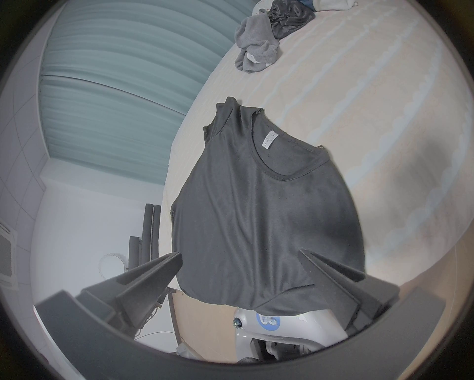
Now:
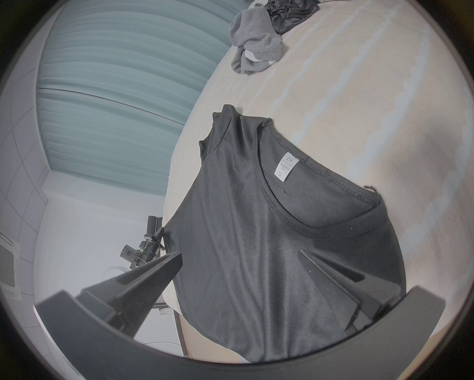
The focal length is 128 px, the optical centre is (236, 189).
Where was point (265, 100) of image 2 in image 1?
[260, 95]
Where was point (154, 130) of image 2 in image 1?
[156, 118]
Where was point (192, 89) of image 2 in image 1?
[194, 80]
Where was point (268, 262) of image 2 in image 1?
[256, 205]
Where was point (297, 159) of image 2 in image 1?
[277, 134]
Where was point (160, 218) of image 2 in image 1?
[157, 205]
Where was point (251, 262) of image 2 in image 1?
[244, 210]
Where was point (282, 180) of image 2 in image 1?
[266, 148]
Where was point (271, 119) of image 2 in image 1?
[262, 109]
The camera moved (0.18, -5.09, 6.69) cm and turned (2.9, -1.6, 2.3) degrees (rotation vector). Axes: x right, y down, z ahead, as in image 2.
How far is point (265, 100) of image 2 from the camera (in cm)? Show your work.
Match in image 1: (260, 95)
Lens distortion: too large to triangulate
Estimated depth ≈ 20.2 cm
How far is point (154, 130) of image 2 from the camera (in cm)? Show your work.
Match in image 1: (156, 118)
Lens distortion: too large to triangulate
Estimated depth ≈ 135.6 cm
